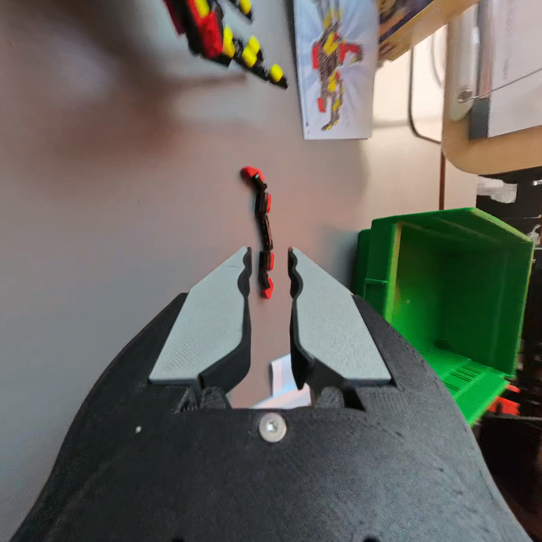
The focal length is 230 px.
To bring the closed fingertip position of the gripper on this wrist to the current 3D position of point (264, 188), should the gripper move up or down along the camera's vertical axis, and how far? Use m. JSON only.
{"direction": "up", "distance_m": 0.051}

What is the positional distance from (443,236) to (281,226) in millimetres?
216

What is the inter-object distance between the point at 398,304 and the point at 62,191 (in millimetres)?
373

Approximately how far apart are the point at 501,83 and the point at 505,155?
6.6cm

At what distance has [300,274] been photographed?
0.352 feet

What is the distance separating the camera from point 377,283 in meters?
0.227

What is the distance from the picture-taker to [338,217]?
24.5 centimetres

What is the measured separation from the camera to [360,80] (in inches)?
9.02

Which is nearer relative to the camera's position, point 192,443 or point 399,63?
point 192,443

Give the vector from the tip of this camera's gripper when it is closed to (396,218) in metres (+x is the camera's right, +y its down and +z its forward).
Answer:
(0.118, -0.036, 0.060)

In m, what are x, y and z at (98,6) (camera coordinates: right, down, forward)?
(-0.092, -0.141, 0.121)

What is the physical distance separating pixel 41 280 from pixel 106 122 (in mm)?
94

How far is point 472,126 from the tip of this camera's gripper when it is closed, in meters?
0.260

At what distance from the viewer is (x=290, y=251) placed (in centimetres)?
12.8

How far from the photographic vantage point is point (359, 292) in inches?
10.09

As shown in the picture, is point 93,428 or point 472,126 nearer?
point 93,428

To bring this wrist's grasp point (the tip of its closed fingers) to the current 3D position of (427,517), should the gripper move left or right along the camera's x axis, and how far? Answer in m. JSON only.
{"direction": "right", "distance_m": 0.027}

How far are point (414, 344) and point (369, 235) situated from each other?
0.792 ft

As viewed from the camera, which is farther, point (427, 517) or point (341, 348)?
point (341, 348)

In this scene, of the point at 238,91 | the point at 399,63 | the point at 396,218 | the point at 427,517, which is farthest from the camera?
the point at 399,63

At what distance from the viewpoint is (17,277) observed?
4.54 inches

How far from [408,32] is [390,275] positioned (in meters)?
0.228

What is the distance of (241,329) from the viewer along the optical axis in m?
0.078

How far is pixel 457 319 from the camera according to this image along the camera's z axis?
1.307 feet

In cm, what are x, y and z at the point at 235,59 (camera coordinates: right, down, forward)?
(-2.0, -11.7, 12.6)

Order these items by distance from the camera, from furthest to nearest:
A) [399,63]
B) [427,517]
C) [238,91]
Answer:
1. [399,63]
2. [238,91]
3. [427,517]

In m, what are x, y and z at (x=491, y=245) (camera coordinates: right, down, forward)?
(0.334, -0.039, 0.345)
